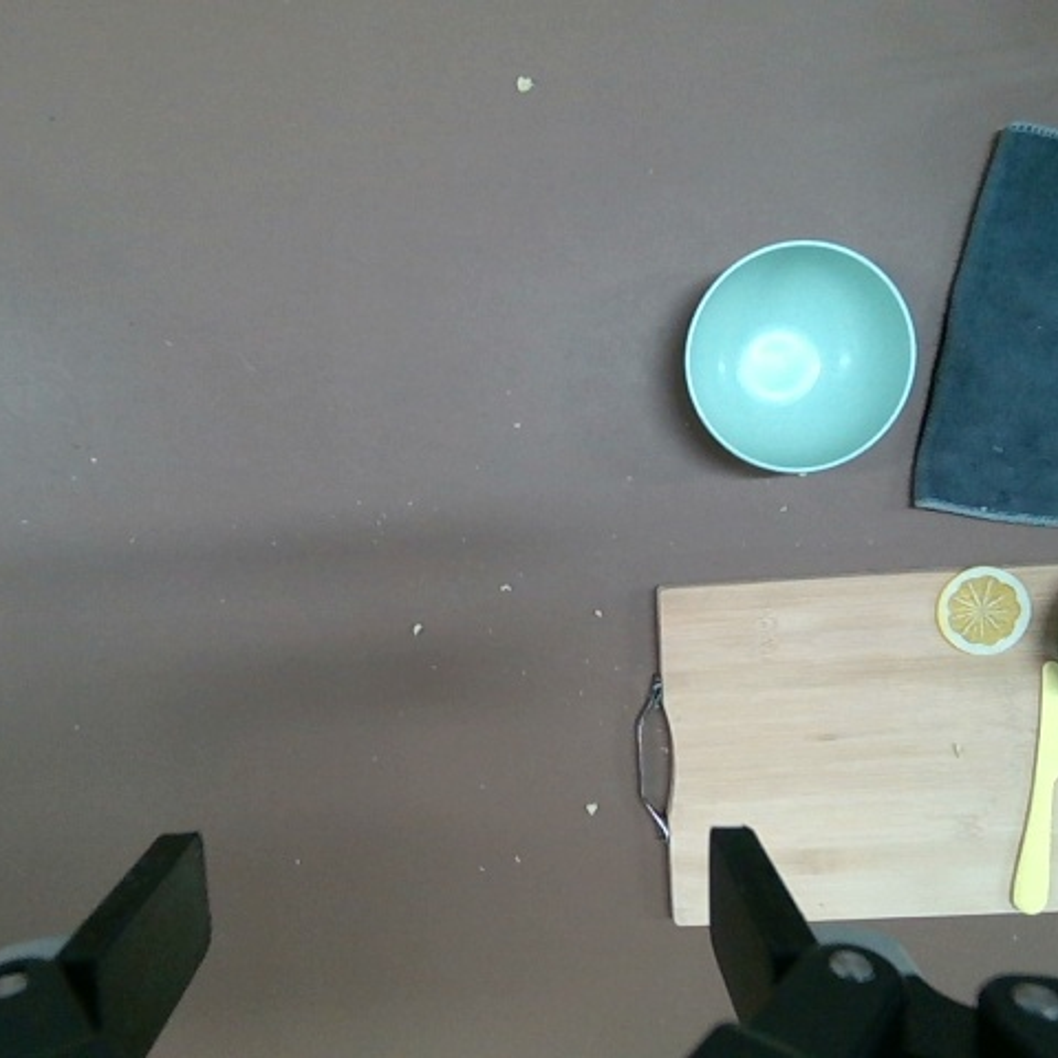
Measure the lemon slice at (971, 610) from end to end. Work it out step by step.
Physical size ≈ 5.9 cm
Edge pixels: (937, 610), (1030, 610)
Size in the image = 1030 - 937 = 93 px
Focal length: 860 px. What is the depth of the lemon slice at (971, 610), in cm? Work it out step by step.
Depth = focal length * physical size / size in the image = 860 * 5.9 / 93 = 54.6 cm
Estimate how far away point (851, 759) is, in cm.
56.1
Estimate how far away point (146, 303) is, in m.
0.559
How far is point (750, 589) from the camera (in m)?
0.551
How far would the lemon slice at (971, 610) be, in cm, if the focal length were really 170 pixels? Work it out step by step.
Depth = focal length * physical size / size in the image = 170 * 5.9 / 93 = 10.8 cm
